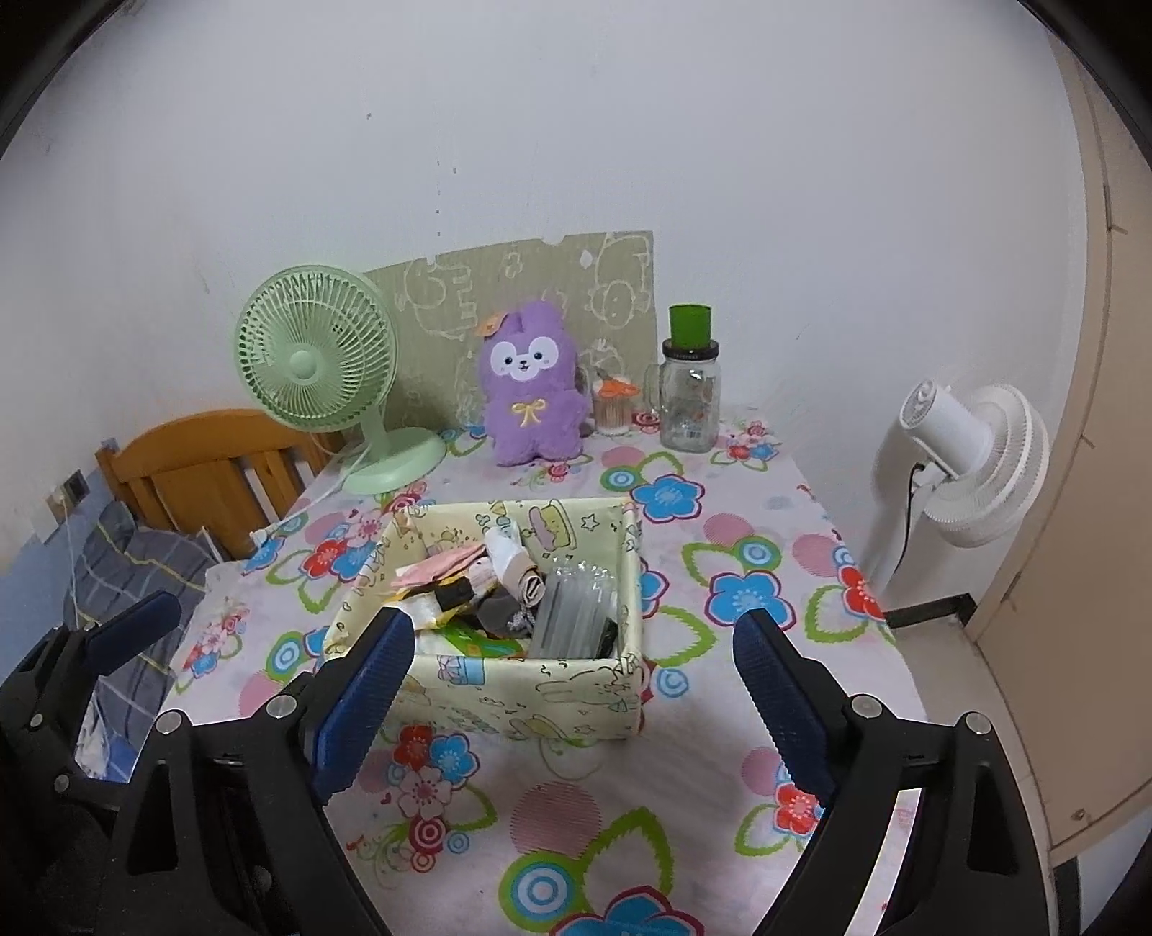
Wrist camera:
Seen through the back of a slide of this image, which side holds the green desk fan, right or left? right
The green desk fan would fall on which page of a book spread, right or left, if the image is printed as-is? left
